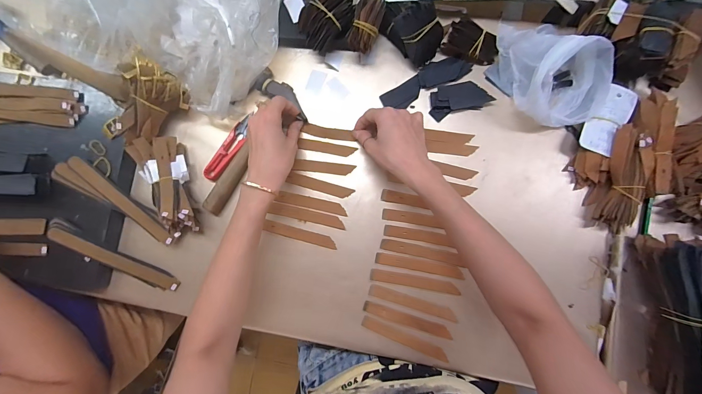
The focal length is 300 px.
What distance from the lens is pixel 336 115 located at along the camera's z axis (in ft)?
1.511

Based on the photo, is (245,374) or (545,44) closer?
(545,44)

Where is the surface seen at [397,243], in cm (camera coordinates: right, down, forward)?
(6.8, 6.8, 43.9)

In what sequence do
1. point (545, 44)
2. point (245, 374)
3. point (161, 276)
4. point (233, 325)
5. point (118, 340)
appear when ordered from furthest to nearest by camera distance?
point (245, 374) → point (118, 340) → point (161, 276) → point (545, 44) → point (233, 325)

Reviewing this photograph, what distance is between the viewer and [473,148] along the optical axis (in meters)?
0.449

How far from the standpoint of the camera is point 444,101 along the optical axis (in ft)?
1.468

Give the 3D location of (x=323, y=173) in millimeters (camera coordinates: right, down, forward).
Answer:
(-42, -36, 457)

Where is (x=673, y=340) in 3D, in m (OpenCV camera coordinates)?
(0.401, 0.179, 0.376)

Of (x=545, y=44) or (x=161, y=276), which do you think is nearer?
(x=545, y=44)

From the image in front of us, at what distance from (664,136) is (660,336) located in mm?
263

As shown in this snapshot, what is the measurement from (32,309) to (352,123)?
0.487m

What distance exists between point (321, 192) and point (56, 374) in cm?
39.1

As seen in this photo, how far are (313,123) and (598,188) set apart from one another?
41.8 centimetres

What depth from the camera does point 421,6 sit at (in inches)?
15.88

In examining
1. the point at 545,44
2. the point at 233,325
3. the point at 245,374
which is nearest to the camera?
the point at 233,325

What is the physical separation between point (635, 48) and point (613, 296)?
335mm

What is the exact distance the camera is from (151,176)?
1.382 feet

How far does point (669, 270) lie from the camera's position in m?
0.377

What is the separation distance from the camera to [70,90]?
44.7cm

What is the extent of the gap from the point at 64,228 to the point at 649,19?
83.5 centimetres

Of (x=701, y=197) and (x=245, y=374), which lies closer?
(x=701, y=197)

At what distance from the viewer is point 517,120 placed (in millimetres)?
447

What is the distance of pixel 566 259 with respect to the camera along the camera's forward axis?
1.419ft
